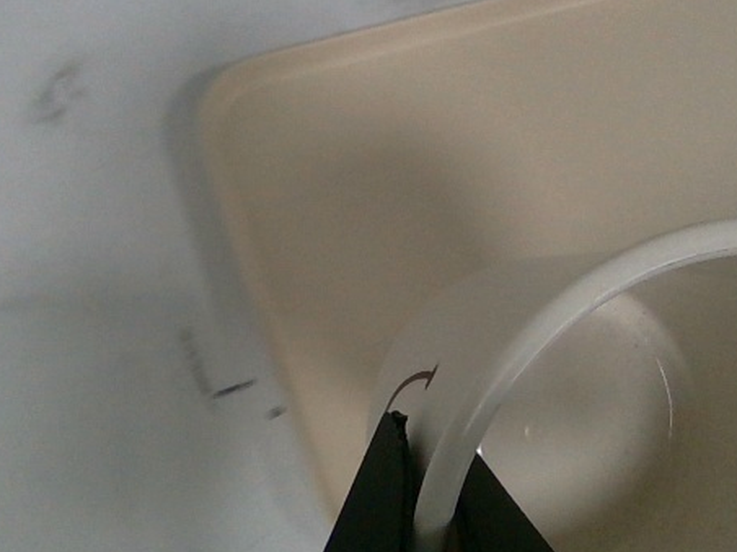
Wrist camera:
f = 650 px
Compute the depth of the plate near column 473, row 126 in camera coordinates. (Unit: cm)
30.0 cm
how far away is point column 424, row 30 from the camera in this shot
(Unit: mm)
306 mm
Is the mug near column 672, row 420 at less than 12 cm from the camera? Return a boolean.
false
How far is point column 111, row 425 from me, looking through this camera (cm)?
24.3 cm
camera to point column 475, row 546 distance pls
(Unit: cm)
7.1 cm
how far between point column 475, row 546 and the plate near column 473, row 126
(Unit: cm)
25.1 cm
